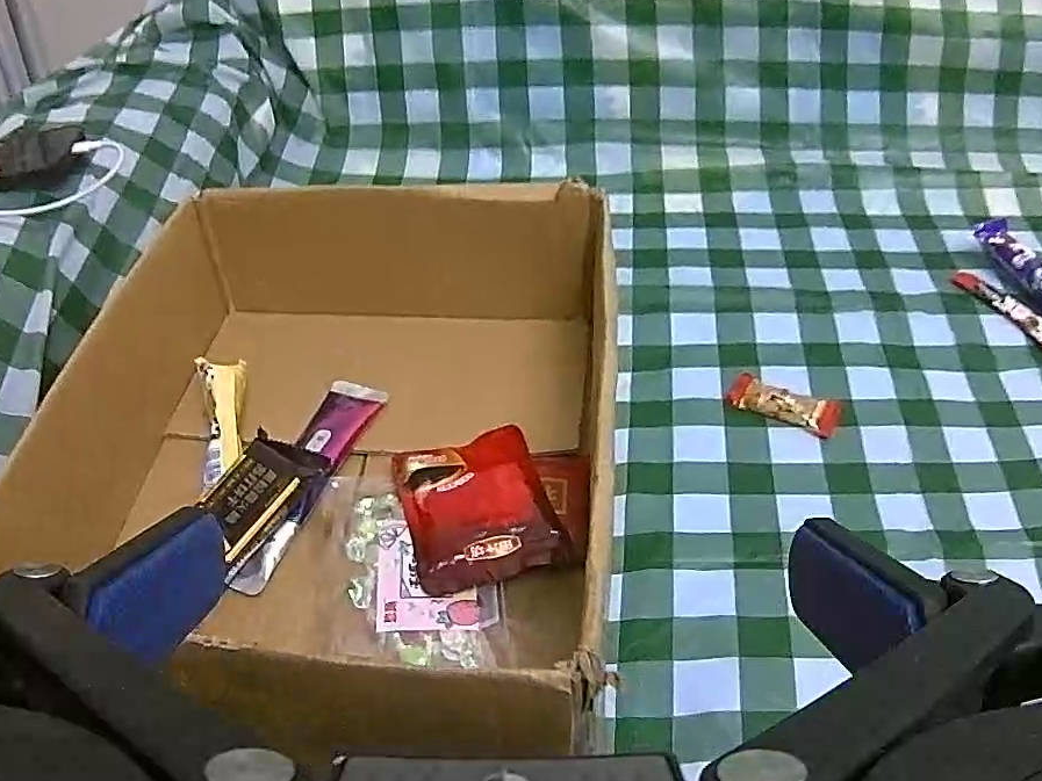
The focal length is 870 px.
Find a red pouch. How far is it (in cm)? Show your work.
Pixel: (474, 507)
Edges: (408, 529), (545, 492)
Apparent span = √((545 - 408)² + (529 - 492)²) = 142 px
Physical span ≈ 7.3 cm
Distance = focal length · physical span / apparent span = 870 · 7.3 / 142 = 44.7 cm
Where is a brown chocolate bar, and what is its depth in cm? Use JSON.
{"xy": [261, 492], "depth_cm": 44.2}
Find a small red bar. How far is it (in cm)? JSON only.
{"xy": [784, 406], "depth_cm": 53.4}
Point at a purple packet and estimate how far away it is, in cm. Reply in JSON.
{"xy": [343, 421], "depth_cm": 50.9}
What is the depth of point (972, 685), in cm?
6.9
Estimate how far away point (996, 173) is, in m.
0.724
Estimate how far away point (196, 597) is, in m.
0.118
